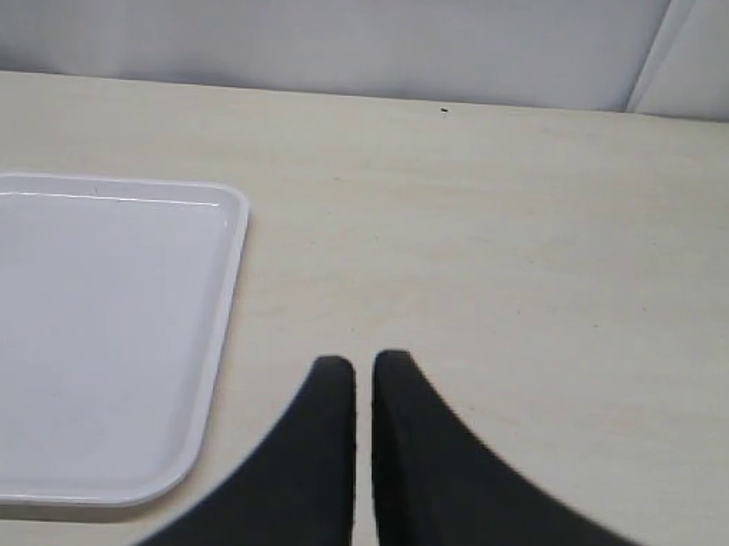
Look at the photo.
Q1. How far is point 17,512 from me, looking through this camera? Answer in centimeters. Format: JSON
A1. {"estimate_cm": 30.1}

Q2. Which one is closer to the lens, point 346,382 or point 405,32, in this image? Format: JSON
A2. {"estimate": "point 346,382"}

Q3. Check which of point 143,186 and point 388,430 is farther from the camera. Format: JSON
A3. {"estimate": "point 143,186"}

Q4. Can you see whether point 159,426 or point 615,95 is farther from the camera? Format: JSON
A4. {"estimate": "point 615,95"}

